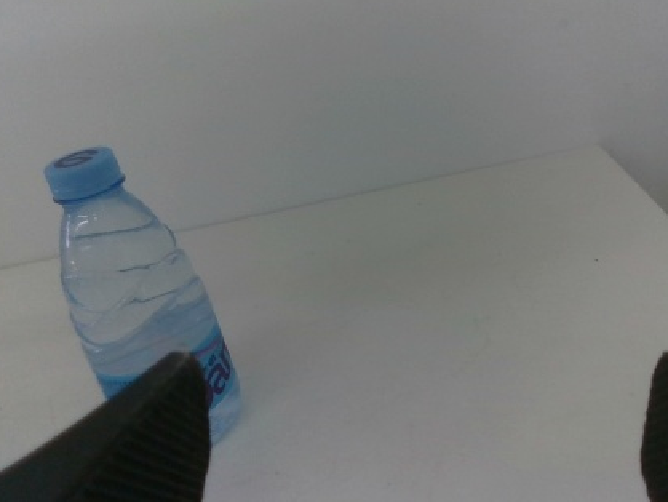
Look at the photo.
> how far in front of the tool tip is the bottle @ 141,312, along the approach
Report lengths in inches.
roughly 7.9 inches
